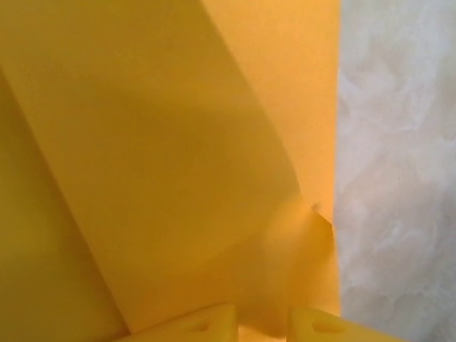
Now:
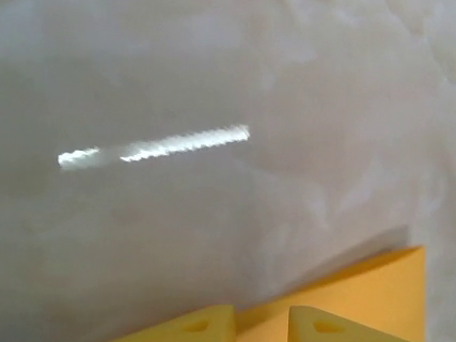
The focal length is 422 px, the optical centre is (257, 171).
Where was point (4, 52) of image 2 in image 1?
out of view
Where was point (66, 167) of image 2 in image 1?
out of view
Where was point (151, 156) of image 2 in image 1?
out of view
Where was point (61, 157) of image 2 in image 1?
out of view
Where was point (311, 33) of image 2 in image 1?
out of view
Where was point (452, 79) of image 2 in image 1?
out of view
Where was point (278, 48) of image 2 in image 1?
out of view
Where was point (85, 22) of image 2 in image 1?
out of view
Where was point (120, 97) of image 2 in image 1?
out of view
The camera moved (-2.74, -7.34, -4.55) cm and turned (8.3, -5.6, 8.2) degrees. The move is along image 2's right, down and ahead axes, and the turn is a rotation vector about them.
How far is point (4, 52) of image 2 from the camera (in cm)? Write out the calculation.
Match in image 1: out of view, so can't triangulate
Estimated depth ~ 6.5 cm
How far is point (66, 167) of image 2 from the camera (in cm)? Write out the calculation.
Match in image 1: out of view, so can't triangulate
Estimated depth ~ 7.2 cm
